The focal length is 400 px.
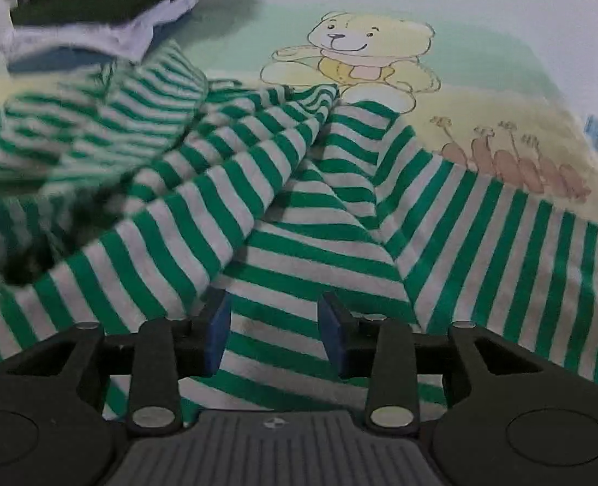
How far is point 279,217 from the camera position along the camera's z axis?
212mm

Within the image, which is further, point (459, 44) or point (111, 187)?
point (459, 44)

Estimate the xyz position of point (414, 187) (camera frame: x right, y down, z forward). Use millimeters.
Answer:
(70, -32, 238)

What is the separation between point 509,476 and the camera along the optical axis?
45 millimetres

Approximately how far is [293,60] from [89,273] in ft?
1.05

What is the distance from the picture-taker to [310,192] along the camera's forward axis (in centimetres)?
22.3

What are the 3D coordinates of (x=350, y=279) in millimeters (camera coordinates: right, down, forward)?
(23, 17, 182)

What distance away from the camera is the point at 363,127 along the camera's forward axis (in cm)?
26.8

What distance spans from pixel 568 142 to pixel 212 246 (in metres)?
0.29

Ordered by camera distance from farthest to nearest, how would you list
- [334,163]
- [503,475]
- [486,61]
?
[486,61], [334,163], [503,475]

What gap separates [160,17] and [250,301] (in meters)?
0.40

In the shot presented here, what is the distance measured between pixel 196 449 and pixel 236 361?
0.11 meters

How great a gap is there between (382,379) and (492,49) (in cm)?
47.8

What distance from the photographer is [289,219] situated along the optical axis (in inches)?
8.29

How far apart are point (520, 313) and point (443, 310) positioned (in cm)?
4.1

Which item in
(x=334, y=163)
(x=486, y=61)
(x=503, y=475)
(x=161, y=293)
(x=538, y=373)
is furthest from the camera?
(x=486, y=61)

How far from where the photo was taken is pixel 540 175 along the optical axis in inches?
9.72

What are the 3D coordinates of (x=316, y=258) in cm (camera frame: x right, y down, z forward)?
(0.8, 0.7, 19.1)

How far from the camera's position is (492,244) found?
0.680 ft

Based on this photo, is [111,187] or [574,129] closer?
[111,187]

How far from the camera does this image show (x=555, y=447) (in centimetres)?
4.8

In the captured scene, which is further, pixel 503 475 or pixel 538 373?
pixel 538 373

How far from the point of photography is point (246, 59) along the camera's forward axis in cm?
39.2
